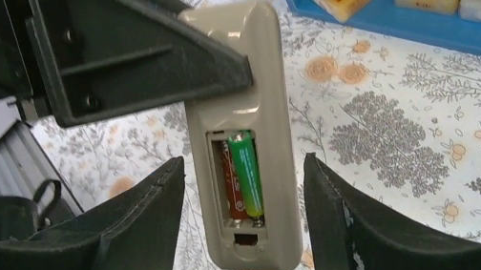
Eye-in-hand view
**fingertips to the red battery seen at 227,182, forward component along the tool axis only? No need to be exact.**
0.01 metres

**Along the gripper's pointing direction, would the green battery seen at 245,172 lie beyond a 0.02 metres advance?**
No

